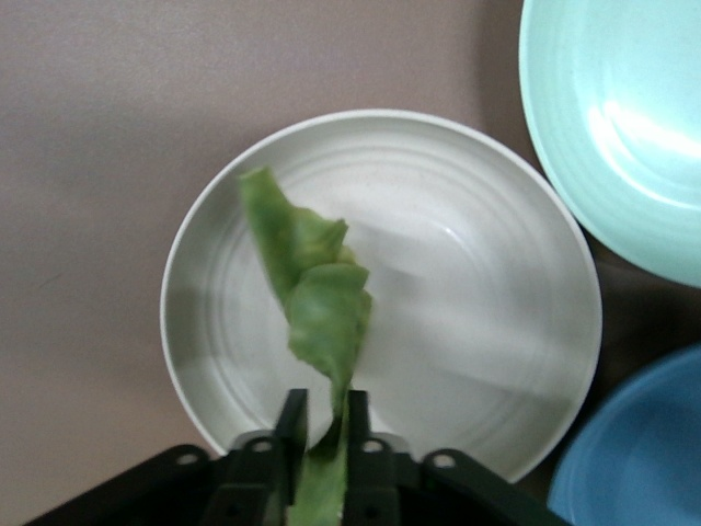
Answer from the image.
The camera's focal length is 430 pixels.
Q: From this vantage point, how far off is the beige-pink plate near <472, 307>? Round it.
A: Approximately 20 cm.
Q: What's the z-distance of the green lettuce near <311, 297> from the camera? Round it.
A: Approximately 15 cm.
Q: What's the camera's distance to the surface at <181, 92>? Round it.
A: Approximately 19 cm.
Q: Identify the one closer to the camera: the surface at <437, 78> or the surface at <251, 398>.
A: The surface at <437, 78>.
